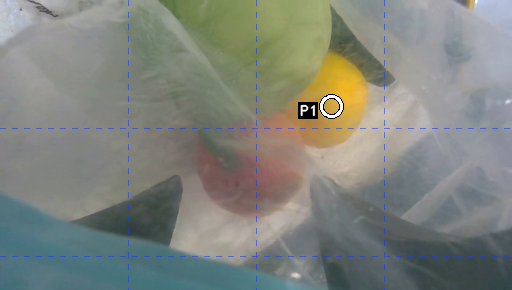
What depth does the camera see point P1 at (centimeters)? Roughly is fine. 17
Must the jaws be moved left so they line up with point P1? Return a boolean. false
